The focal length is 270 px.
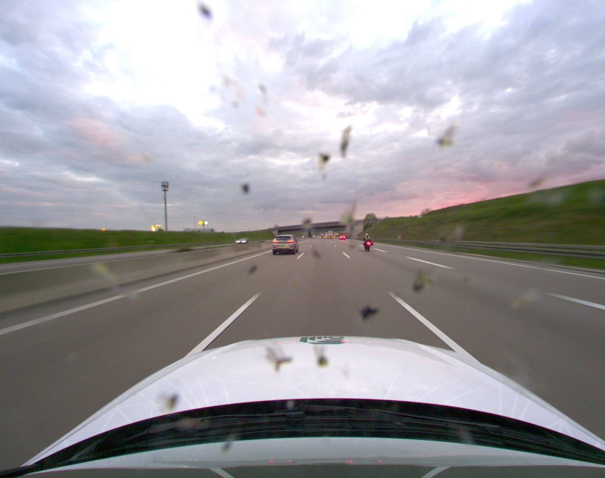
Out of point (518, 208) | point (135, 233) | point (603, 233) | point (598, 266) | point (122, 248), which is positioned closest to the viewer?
point (598, 266)

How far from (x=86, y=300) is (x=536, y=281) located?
13.0 meters

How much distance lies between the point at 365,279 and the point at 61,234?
135ft

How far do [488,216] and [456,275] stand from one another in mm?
22838

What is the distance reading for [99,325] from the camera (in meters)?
5.25

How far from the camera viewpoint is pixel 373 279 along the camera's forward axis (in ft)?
31.4

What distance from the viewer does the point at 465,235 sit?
1099 inches

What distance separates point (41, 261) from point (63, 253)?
1730 mm

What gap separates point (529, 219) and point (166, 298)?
25975 mm

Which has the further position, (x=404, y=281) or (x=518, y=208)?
(x=518, y=208)

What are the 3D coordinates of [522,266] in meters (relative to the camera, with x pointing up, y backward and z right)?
(-1.26, -11.91, 10.09)

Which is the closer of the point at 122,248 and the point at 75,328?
the point at 75,328

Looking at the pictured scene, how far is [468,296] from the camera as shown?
21.6ft

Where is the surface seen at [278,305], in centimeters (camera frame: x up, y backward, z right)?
(-151, -632, -53)

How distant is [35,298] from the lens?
6.64 metres

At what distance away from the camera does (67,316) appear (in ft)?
19.6

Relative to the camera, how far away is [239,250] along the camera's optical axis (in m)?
22.2

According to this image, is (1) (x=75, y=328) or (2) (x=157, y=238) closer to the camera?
(1) (x=75, y=328)

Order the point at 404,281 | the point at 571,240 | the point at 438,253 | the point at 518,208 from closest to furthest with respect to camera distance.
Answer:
the point at 404,281
the point at 571,240
the point at 438,253
the point at 518,208

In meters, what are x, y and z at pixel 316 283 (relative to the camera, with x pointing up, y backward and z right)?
(-1.43, -8.94, 0.50)

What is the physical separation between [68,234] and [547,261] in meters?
48.2

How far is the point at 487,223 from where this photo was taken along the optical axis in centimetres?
2633

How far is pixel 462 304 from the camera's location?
5.78 m
